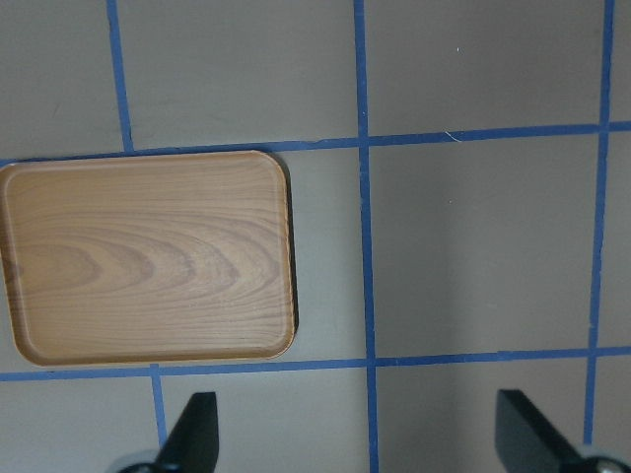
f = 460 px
To get my fingers lined up with the tray located at [143, 256], which way and how far do I move sideways? Answer: Left by 20.3 centimetres
